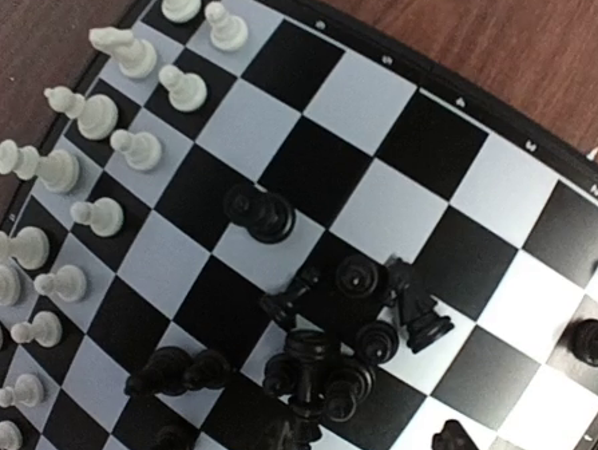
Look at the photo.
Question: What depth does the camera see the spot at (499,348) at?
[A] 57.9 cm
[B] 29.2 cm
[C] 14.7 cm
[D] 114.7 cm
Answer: C

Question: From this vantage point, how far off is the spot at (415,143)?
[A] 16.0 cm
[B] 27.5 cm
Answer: A

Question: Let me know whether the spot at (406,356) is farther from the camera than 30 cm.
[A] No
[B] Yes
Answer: A

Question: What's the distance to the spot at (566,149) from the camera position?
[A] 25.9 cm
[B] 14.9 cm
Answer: B

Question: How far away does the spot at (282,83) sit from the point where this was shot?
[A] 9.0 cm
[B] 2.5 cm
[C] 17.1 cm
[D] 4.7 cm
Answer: C

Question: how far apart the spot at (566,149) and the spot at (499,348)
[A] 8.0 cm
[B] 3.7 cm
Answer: A

